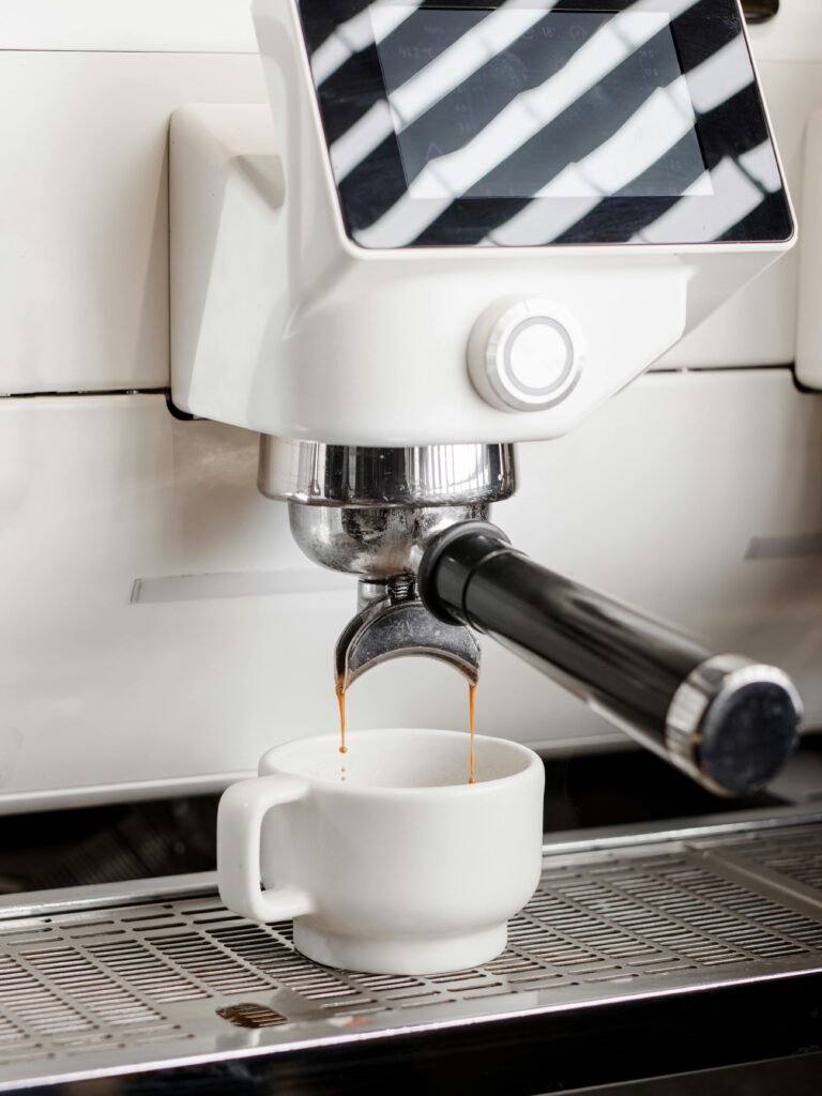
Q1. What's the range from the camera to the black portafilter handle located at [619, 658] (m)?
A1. 0.634m

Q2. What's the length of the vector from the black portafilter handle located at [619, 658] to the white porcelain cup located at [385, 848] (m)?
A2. 0.135m

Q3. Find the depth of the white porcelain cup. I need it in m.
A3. 0.738m

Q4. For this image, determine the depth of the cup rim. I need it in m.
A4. 0.739m

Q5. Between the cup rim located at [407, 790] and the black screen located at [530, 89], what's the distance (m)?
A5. 0.208m

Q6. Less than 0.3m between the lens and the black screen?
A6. No

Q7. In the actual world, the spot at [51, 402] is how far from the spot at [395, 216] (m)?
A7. 0.168m

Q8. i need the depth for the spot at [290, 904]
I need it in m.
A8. 0.746m

